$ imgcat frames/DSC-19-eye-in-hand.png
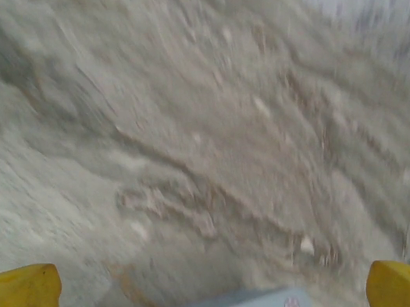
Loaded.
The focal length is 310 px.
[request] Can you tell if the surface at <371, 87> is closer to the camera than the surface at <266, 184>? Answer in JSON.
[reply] {"estimate": false}
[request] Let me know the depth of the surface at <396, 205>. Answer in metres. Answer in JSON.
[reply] {"estimate_m": 0.467}
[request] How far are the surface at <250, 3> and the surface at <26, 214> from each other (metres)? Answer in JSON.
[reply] {"estimate_m": 0.416}
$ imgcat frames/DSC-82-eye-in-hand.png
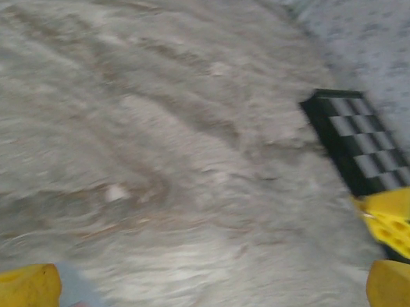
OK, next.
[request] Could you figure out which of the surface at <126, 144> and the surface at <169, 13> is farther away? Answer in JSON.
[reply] {"estimate": "surface at <169, 13>"}
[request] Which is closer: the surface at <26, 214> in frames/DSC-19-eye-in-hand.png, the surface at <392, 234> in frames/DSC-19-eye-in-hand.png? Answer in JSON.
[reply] {"estimate": "surface at <26, 214> in frames/DSC-19-eye-in-hand.png"}
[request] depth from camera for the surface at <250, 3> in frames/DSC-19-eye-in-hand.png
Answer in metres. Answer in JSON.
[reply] {"estimate_m": 0.467}
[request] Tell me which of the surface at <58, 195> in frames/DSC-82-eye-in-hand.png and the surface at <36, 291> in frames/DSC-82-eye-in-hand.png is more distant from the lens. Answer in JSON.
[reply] {"estimate": "surface at <58, 195> in frames/DSC-82-eye-in-hand.png"}
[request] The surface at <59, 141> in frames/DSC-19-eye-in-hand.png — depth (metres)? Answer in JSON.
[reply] {"estimate_m": 0.262}
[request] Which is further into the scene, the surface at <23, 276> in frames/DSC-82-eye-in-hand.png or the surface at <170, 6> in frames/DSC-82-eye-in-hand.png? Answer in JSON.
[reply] {"estimate": "surface at <170, 6> in frames/DSC-82-eye-in-hand.png"}
